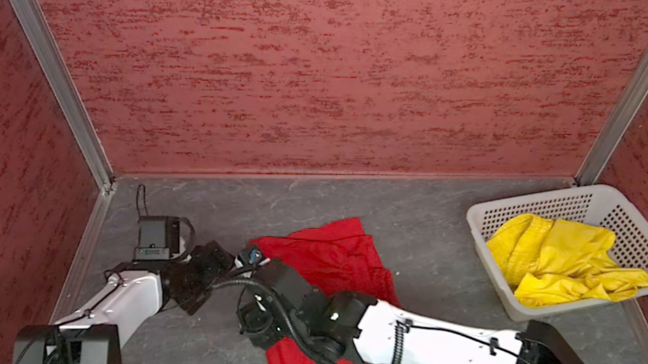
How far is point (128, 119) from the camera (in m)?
1.145
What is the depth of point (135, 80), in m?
1.060
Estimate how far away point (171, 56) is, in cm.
101.7
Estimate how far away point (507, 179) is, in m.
1.251
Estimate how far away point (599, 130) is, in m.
1.172
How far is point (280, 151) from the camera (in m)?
1.224
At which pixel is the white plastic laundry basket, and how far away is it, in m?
(603, 208), 1.094 m
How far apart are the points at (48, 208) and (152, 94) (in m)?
0.321
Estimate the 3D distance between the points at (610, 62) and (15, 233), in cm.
121.0
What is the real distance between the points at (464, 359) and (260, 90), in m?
0.758
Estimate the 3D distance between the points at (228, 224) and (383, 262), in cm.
36.4
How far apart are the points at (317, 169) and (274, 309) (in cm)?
67.0
